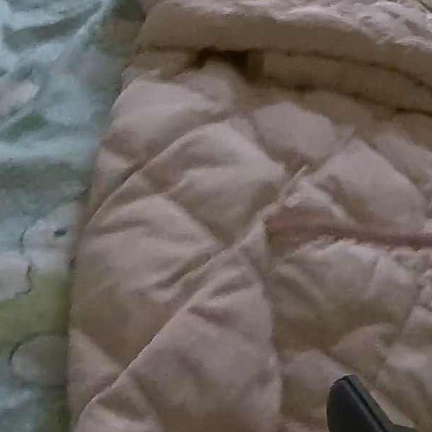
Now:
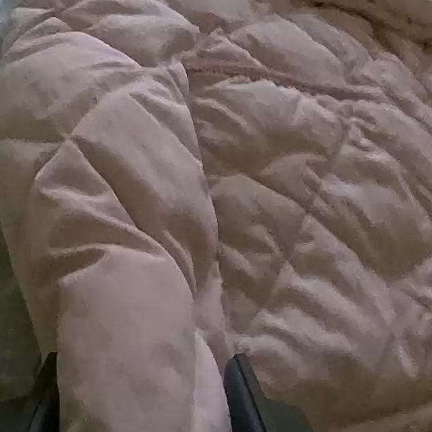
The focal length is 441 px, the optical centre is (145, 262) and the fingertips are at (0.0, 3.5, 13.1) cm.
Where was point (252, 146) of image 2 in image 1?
[327, 322]
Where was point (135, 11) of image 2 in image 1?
[217, 161]
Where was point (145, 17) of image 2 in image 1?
[227, 170]
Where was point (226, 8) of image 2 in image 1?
[310, 141]
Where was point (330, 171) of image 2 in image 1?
[398, 340]
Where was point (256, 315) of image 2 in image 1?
out of view
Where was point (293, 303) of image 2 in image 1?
out of view
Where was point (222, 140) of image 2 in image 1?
[299, 314]
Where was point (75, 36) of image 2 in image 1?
[157, 206]
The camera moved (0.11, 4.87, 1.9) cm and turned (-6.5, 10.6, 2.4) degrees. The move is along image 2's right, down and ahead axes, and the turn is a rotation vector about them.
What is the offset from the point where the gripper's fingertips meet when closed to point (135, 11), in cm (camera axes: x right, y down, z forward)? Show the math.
Match in image 1: (217, 161)
Lens distortion: too large to triangulate
Depth ≈ 19.7 cm
Right of the camera ≈ -0.5 cm
Down from the camera ≈ -12.7 cm
From the fingertips = (right, down, depth) - fingertips = (-0.5, -12.7, 19.7) - (0.0, 3.5, 13.1) = (-0.5, -16.2, 6.6) cm
Would the fingertips close on that exact spot? no
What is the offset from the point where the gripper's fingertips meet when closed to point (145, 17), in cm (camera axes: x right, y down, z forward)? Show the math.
Match in image 1: (227, 170)
Lens distortion: too large to triangulate
Depth ≈ 19.5 cm
Right of the camera ≈ 0.0 cm
Down from the camera ≈ -12.2 cm
From the fingertips = (right, down, depth) - fingertips = (0.0, -12.2, 19.5) - (0.0, 3.5, 13.1) = (0.0, -15.7, 6.4) cm
Would the fingertips close on that exact spot? no
